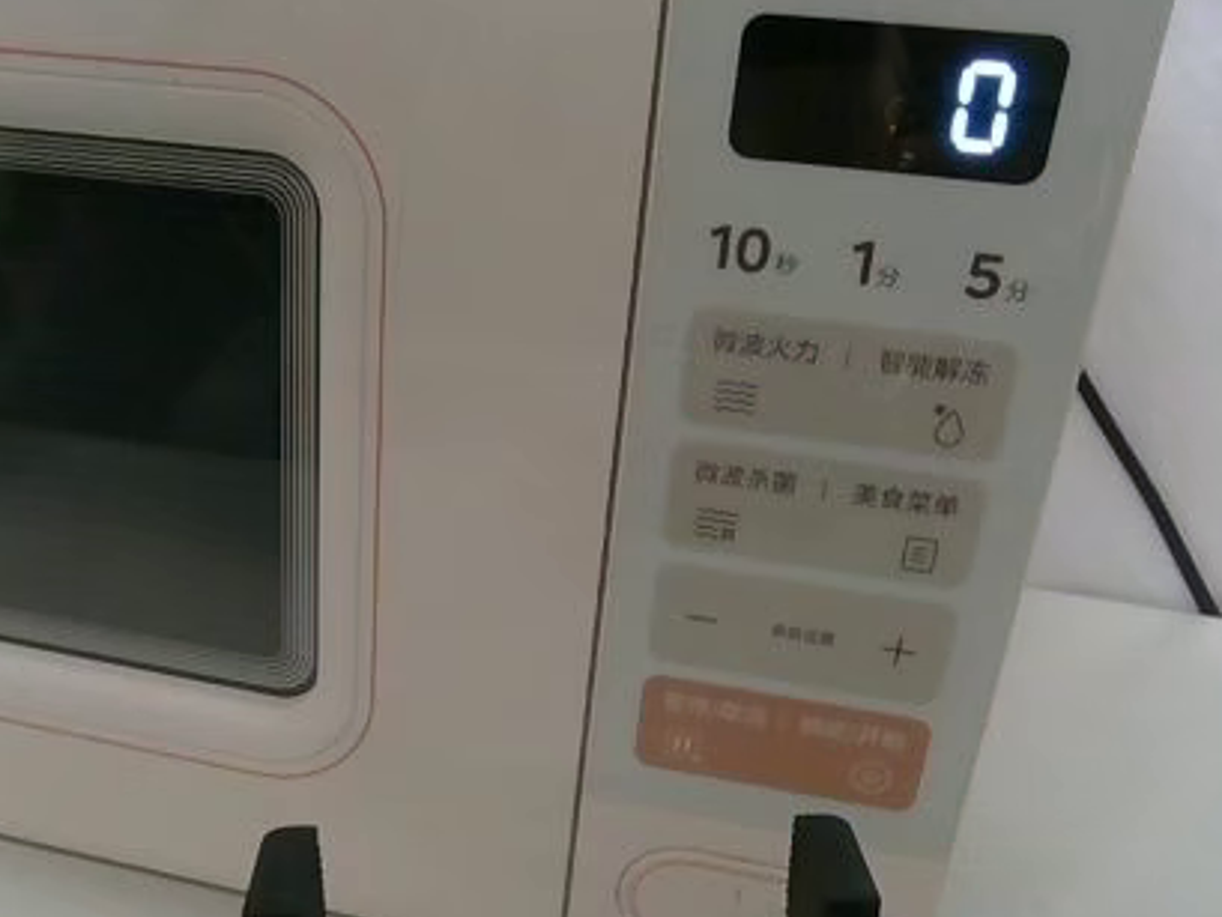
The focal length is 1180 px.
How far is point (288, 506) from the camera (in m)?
0.258
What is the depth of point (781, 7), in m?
0.196
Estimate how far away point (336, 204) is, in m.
0.228
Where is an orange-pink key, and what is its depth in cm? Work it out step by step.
Location: (787, 751)
Edges: (641, 718), (924, 767)
Apparent size = √((924 − 641)² + (767 − 718)²) = 287 px
Real size ≈ 5.9 cm
Depth = focal length × real size ÷ apparent size = 1180 × 5.9 ÷ 287 = 24.3 cm
